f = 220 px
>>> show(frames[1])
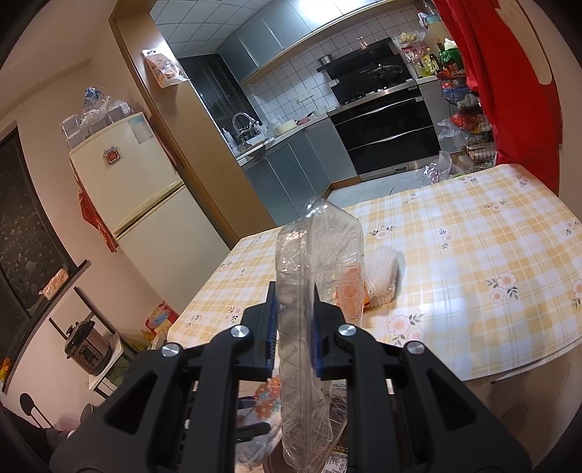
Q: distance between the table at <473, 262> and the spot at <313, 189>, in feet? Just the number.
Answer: 6.1
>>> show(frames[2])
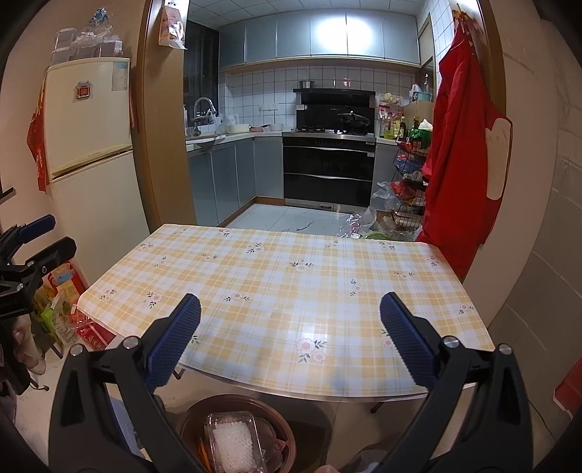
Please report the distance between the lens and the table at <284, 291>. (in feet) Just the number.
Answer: 1.9
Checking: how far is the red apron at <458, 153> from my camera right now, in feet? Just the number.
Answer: 1.8
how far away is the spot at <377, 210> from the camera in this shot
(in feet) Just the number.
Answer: 5.7
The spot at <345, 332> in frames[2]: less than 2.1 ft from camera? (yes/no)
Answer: Yes.
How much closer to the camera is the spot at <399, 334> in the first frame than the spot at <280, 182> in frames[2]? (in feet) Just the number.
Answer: 6.6
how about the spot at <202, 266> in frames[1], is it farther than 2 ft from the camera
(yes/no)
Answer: Yes.
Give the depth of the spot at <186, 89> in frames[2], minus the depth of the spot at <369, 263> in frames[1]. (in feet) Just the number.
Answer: 5.3
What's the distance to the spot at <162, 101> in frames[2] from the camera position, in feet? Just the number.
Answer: 2.9
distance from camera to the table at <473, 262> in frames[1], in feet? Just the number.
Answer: 1.0
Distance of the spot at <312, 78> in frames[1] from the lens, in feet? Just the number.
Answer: 7.2
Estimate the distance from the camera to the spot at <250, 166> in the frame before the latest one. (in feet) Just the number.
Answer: 4.9
